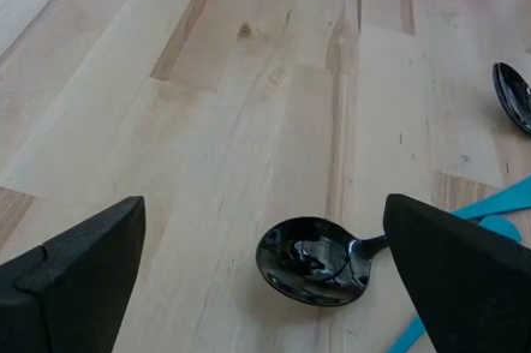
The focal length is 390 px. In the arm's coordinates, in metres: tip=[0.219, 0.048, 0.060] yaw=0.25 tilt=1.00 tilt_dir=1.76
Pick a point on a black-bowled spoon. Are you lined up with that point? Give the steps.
Black-bowled spoon: at (517, 96)
Where the gripper would land if lowered vertically: (238, 292)
Gap right in the image ≈ 0.179 m
Gap up in the image ≈ 0.120 m
Image right, in the arm's axes = (cos(yaw), sin(yaw)) = (cos(0.25), sin(0.25)) = (0.969, 0.247)
Image up, in the arm's axes = (-sin(yaw), cos(yaw)) = (-0.247, 0.969)
Move = gap right × image right + gap up × image up = 0.179 × (0.969, 0.247) + 0.120 × (-0.247, 0.969) = (0.144, 0.160) m
Goal = tip + move = (0.219, 0.048) + (0.144, 0.160) = (0.363, 0.208) m
Distance to move = √(0.144² + 0.160²) = 0.215 m
Lined up (within 0.02 m)? 0.215 ≥ 0.02, so no
